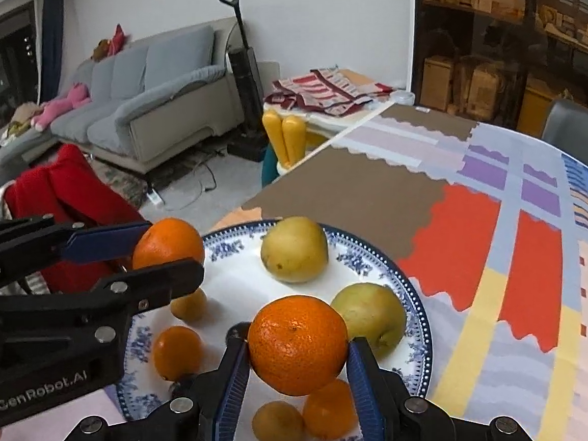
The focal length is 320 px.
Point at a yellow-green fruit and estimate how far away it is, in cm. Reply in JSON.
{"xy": [294, 254], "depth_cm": 21.3}
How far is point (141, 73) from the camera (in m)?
1.986
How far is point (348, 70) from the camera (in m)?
1.369
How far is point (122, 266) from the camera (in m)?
0.321
